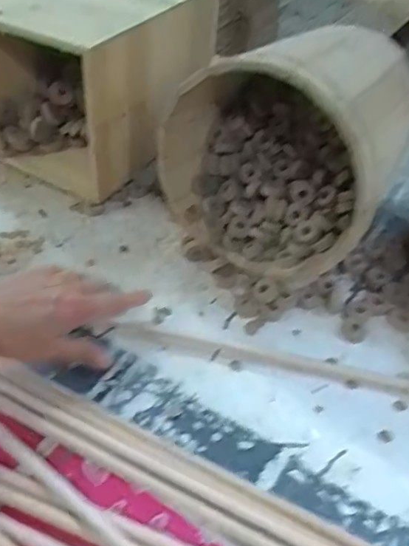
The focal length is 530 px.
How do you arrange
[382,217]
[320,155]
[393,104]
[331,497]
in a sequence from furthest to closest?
[382,217] > [320,155] > [393,104] > [331,497]

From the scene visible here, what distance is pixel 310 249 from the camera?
557 millimetres

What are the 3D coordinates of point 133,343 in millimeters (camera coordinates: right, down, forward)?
(-69, 68, 514)

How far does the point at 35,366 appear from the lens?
47.7cm

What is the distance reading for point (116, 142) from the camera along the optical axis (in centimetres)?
61.7

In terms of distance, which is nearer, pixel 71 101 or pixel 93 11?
pixel 93 11

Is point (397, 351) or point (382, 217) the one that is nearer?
point (397, 351)

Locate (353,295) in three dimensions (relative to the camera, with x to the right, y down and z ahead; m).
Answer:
(0.157, 0.023, 0.578)

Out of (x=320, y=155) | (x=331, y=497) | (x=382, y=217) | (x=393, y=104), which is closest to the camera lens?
(x=331, y=497)

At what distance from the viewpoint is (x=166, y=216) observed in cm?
64.7

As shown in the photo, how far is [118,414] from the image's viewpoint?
0.46m

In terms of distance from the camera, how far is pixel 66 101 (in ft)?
2.25

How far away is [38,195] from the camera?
2.166ft

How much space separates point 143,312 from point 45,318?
0.12 metres

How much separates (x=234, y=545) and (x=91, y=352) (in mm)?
187

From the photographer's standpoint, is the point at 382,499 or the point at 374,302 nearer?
the point at 382,499

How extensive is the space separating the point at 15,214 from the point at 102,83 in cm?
20.1

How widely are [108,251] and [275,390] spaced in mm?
244

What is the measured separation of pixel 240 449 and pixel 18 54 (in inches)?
23.53

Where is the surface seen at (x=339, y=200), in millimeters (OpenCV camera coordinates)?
(141, -76, 563)

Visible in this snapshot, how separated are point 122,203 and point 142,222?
0.149ft

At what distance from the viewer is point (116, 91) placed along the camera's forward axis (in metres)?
0.56

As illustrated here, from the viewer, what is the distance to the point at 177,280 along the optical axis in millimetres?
570
